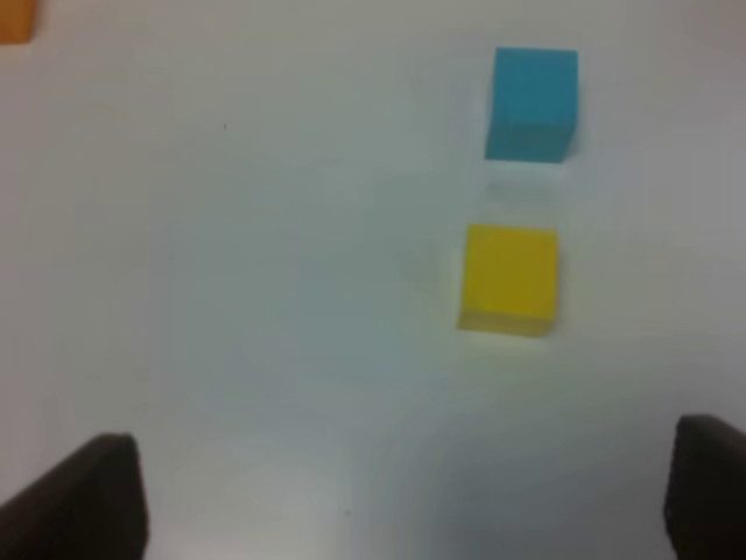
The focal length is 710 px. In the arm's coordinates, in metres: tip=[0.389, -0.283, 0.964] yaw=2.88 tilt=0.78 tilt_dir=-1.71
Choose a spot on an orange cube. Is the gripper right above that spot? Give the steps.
Orange cube: at (14, 23)
Where the gripper would land: (418, 520)
Error right in the picture ≈ -0.212 m
Error up in the picture ≈ 0.259 m
Picture right, in the arm's axes = (cos(yaw), sin(yaw)) = (cos(2.88), sin(2.88)) = (-0.966, 0.259)
Picture up, in the arm's axes = (-sin(yaw), cos(yaw)) = (-0.259, -0.966)
Move = error right · picture right + error up · picture up = -0.212 · (-0.966, 0.259) + 0.259 · (-0.259, -0.966) = (0.138, -0.305) m
Target = tip + move = (0.389, -0.283) + (0.138, -0.305) = (0.527, -0.588) m
Distance to move = √(0.138² + (-0.305)²) = 0.335 m
Lined up (within 0.02 m)? 0.335 ≥ 0.02, so no
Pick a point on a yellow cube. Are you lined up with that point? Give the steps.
Yellow cube: at (508, 294)
Where the gripper would land: (418, 520)
Error right in the picture ≈ 0.042 m
Error up in the picture ≈ 0.088 m
Picture right, in the arm's axes = (cos(yaw), sin(yaw)) = (cos(2.88), sin(2.88)) = (-0.966, 0.259)
Picture up, in the arm's axes = (-sin(yaw), cos(yaw)) = (-0.259, -0.966)
Move = error right · picture right + error up · picture up = 0.042 · (-0.966, 0.259) + 0.088 · (-0.259, -0.966) = (-0.063, -0.074) m
Target = tip + move = (0.389, -0.283) + (-0.063, -0.074) = (0.326, -0.357) m
Distance to move = √((-0.063)² + (-0.074)²) = 0.097 m
Lined up (within 0.02 m)? 0.097 ≥ 0.02, so no
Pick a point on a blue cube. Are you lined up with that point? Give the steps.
Blue cube: at (534, 92)
Where the gripper would land: (418, 520)
Error right in the picture ≈ 0.060 m
Error up in the picture ≈ 0.186 m
Picture right, in the arm's axes = (cos(yaw), sin(yaw)) = (cos(2.88), sin(2.88)) = (-0.966, 0.259)
Picture up, in the arm's axes = (-sin(yaw), cos(yaw)) = (-0.259, -0.966)
Move = error right · picture right + error up · picture up = 0.060 · (-0.966, 0.259) + 0.186 · (-0.259, -0.966) = (-0.106, -0.164) m
Target = tip + move = (0.389, -0.283) + (-0.106, -0.164) = (0.283, -0.447) m
Distance to move = √((-0.106)² + (-0.164)²) = 0.195 m
Lined up (within 0.02 m)? 0.195 ≥ 0.02, so no
